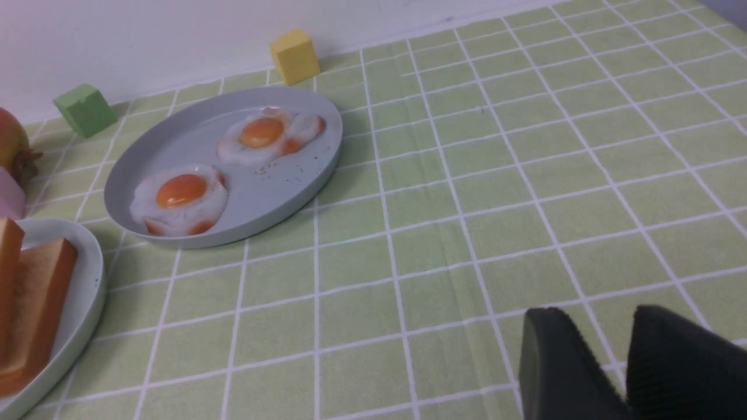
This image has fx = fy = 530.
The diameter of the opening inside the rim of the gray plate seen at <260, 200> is 17.8 cm.
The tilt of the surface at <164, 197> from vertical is 78°.
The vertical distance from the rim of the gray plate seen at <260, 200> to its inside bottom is 1.7 cm.
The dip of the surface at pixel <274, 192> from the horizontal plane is 1°.
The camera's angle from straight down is 49°.
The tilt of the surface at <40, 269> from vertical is 87°.
